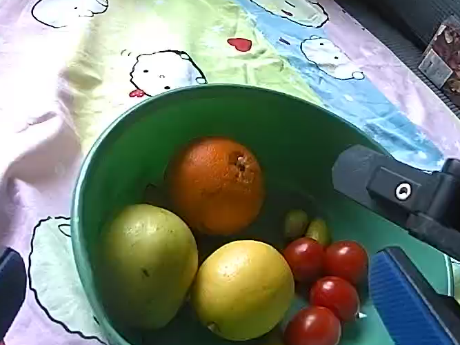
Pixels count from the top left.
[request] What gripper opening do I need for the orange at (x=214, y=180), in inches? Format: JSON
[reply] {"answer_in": 2.3}
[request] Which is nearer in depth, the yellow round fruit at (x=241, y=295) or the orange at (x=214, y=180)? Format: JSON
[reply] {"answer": "yellow round fruit"}
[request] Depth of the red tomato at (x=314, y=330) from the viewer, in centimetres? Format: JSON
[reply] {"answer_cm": 20.7}
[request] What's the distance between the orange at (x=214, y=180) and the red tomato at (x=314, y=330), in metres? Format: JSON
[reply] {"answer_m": 0.102}
